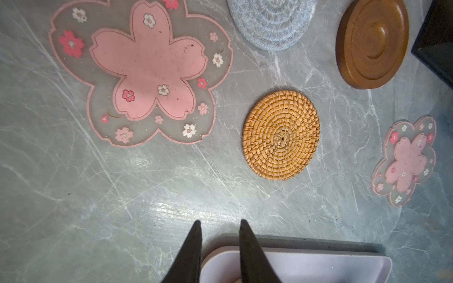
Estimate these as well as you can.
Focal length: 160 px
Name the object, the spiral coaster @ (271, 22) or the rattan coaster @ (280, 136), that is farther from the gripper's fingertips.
spiral coaster
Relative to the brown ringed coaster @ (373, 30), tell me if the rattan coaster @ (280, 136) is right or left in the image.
left
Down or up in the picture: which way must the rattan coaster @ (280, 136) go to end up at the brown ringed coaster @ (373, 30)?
up
